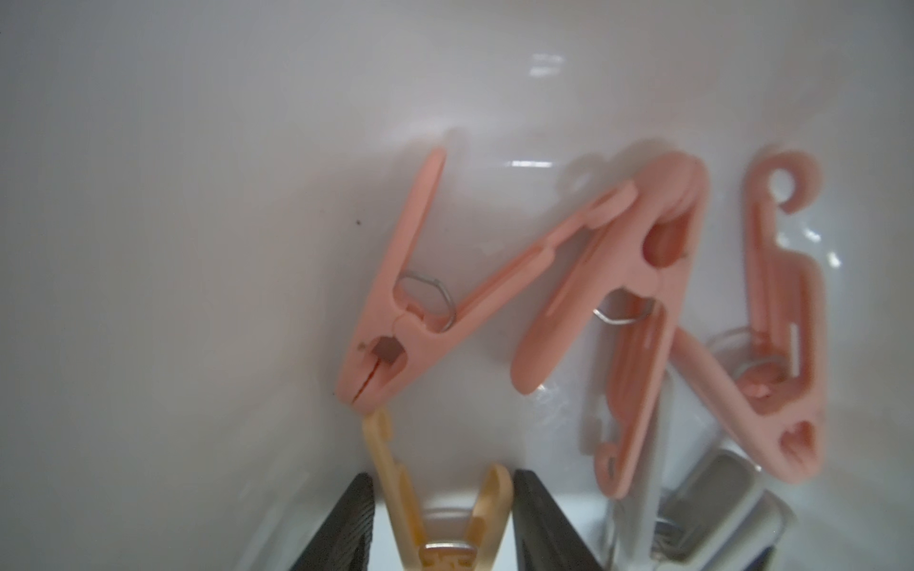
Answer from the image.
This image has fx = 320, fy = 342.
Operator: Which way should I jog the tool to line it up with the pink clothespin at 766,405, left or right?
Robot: right
